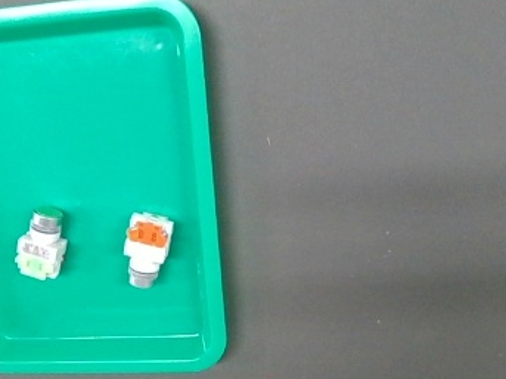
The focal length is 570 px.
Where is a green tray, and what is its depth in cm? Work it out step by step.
Position in the image: (65, 89)
Edges: (41, 5), (81, 372)
Apparent span = sqrt((81 - 41)^2 + (372 - 5)^2) = 369 px
Real span ≈ 33.2 cm
Depth = focal length * real span / apparent span = 570 * 33.2 / 369 = 51.3 cm
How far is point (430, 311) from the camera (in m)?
0.524
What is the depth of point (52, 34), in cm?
47.3
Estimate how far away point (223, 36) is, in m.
0.460
